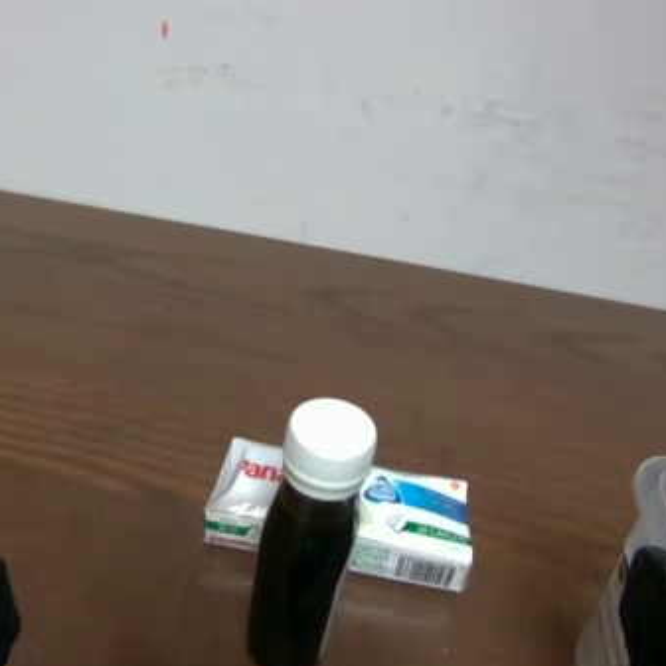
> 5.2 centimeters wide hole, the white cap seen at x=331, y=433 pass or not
yep
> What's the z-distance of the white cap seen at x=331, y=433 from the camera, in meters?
~0.209 meters
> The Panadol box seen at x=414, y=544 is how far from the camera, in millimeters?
~281 millimeters
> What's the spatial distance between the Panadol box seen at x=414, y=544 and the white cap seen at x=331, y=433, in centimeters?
~10.0 centimeters
